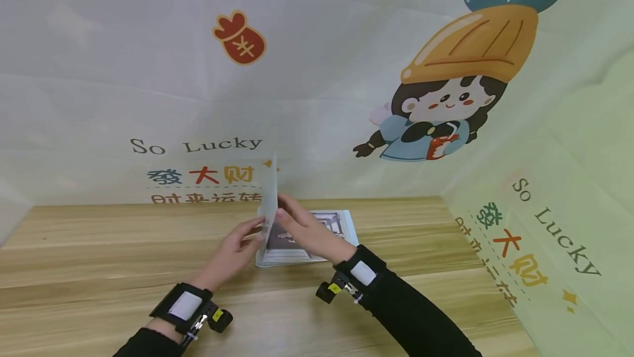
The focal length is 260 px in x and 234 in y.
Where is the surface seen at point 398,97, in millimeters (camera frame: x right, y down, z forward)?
(125, -150, 433)

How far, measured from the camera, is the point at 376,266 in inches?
14.25

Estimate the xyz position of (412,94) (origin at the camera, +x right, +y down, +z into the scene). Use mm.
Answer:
(146, -154, 425)

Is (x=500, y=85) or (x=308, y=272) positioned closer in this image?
(x=500, y=85)

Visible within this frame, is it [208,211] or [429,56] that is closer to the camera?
[429,56]

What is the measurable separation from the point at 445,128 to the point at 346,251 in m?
0.355

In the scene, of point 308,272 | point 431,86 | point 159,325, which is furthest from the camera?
point 308,272

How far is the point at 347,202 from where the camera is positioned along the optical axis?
69.4 cm

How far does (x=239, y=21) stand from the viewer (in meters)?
0.293

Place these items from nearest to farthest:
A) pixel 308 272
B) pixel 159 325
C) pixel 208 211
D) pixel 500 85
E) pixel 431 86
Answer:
pixel 159 325
pixel 431 86
pixel 500 85
pixel 308 272
pixel 208 211

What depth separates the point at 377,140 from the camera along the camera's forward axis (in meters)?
0.510

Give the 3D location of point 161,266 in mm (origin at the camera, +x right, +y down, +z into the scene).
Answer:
(-317, 193, 498)

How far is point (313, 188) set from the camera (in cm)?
64.6

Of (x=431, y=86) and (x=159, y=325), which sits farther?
(x=431, y=86)

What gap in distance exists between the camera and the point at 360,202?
2.298 ft

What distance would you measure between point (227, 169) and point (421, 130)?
16.28 inches

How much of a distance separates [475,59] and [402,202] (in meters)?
0.438

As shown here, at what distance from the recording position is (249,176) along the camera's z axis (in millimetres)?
568

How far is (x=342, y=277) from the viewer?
0.362m

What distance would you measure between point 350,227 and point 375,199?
0.140 meters

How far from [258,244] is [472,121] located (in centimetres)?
49.9

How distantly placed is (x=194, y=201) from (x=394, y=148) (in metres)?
0.487

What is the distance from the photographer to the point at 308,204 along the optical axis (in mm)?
673
